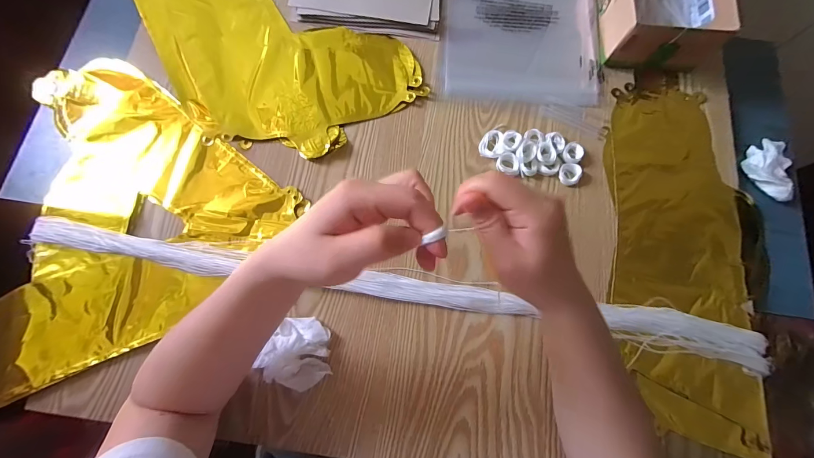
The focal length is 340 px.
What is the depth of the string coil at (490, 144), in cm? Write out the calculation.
Endpoints: (491, 129), (491, 158)
Real size ≈ 3.6 cm
Size in pixels = 158 - 129 = 29 px
Distance from the camera = focal length * real size / size in pixels = 340 * 3.6 / 29 = 42.2 cm
